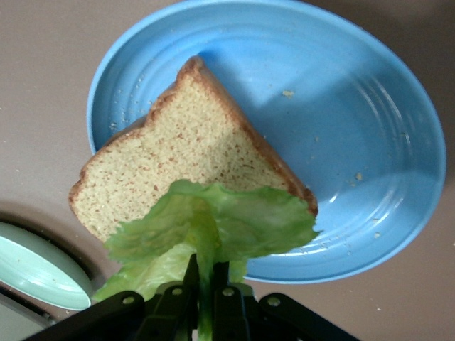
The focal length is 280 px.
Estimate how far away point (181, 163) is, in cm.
15.4
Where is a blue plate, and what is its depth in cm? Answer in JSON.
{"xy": [338, 106], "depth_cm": 13.6}
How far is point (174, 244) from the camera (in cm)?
14.5
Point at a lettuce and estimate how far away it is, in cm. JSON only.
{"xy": [214, 222], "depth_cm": 14.2}
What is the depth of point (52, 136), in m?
0.22
